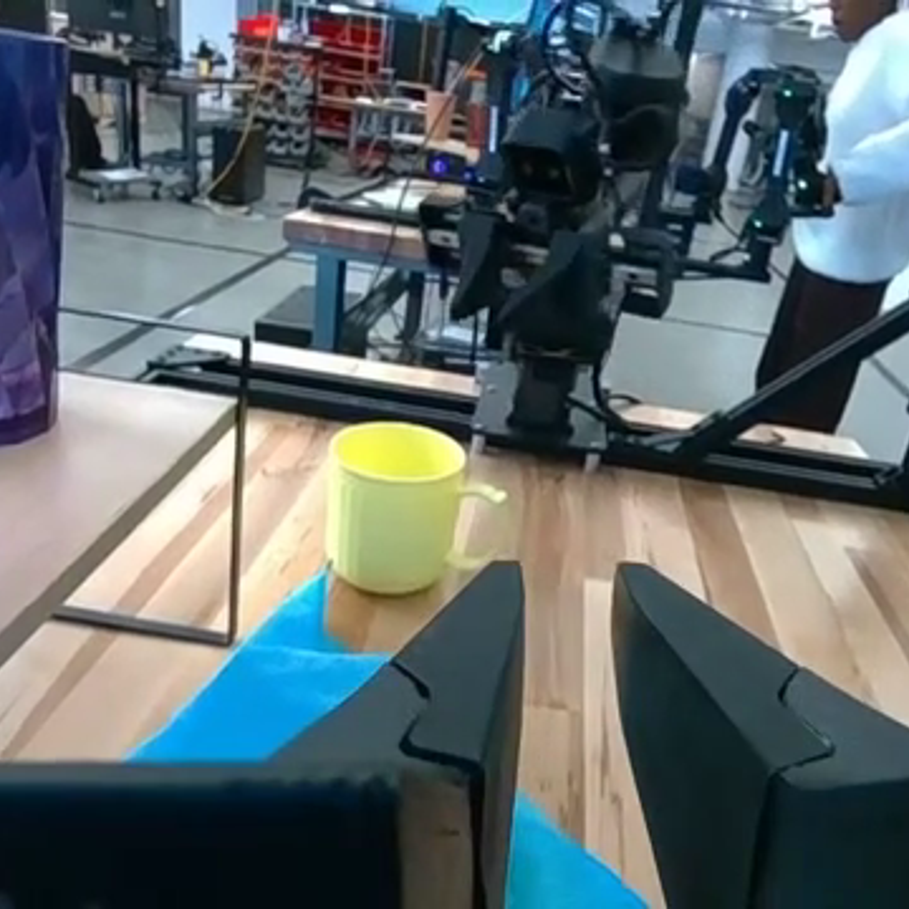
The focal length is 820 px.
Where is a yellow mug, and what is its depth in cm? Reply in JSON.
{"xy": [380, 556], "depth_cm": 51.6}
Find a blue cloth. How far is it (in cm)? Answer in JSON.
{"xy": [289, 677], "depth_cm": 35.9}
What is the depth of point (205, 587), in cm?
51.2
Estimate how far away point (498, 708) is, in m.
0.069
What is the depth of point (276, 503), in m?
0.621
